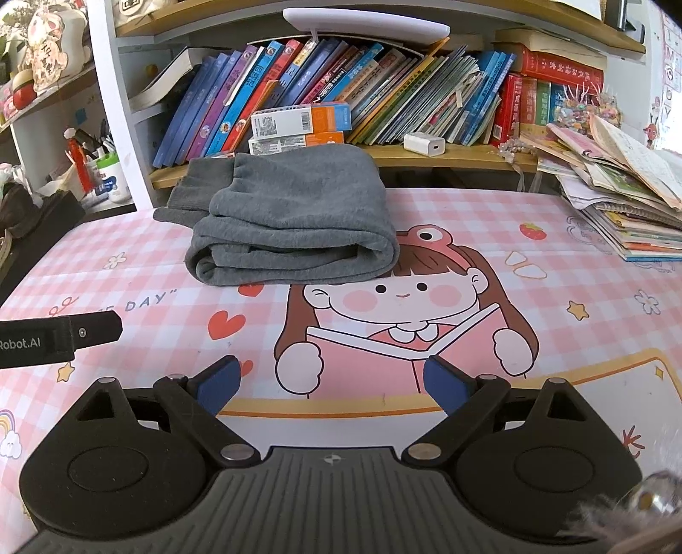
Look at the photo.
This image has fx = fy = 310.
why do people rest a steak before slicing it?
Resting lets the juices settle back into the meat so less runs out when it's cut.
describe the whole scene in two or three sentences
A desk with a cartoon-print cover has a folded grey cloth on it and a messy stack of papers and booklets to the right. Behind it is a shelf packed with books, many of them leaning, with small boxes in front. The open black jaws of a gripper are in the foreground.
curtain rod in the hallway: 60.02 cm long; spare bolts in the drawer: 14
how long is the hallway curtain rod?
The hallway curtain rod is 60.02 cm long.
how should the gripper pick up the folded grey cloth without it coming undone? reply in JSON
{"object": "folded grey cloth", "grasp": "pinch through all the layers at a thick folded edge", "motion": "lift slowly and keep it level", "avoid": "grabbing only the top layer"}
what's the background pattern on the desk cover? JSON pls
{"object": "desk cover", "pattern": "gingham check", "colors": ["pink", "white"]}
Find the distance between the bookshelf at column 384, row 85 and the white charger at column 424, row 143. A rough figure will do. Say it as you would aloud.
one hundred twenty millimetres
